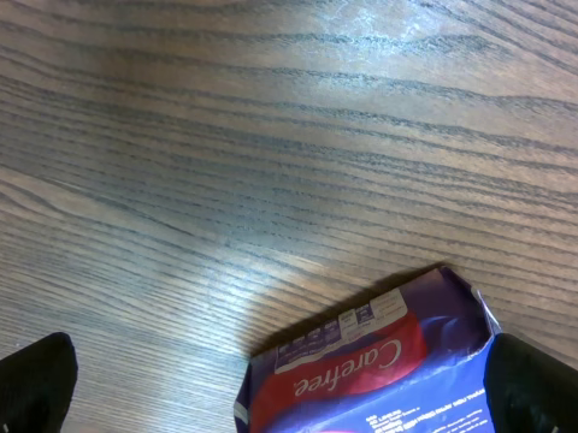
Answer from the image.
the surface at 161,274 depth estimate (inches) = 7.7
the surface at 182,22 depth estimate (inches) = 5.8
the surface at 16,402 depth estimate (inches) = 2.9
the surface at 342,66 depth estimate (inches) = 6.2
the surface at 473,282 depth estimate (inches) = 8.2
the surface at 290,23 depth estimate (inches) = 5.9
